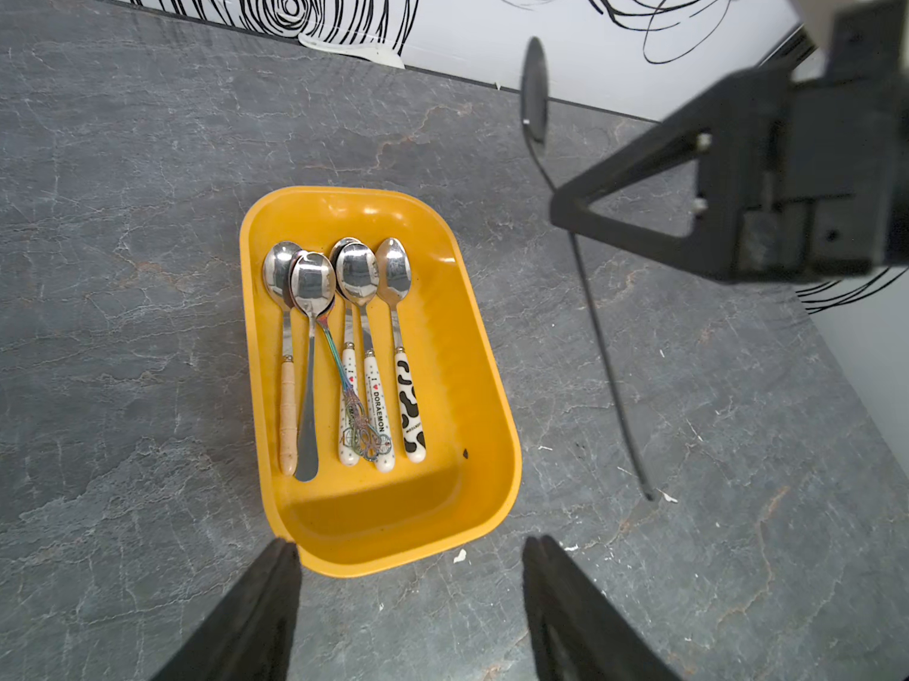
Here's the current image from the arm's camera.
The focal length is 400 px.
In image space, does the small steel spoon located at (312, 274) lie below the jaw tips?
No.
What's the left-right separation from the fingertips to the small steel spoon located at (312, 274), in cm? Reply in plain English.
The left/right displacement of the small steel spoon located at (312, 274) relative to the tool tip is 7.8 cm left.
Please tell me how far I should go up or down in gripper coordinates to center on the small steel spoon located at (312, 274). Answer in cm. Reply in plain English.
In the end effector's frame, the vertical correction needed to align with the small steel spoon located at (312, 274) is 2.1 cm down.
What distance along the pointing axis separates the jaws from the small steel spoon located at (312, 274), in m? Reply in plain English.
Along where the gripper points, the separation between its tips and the small steel spoon located at (312, 274) is 0.240 m.
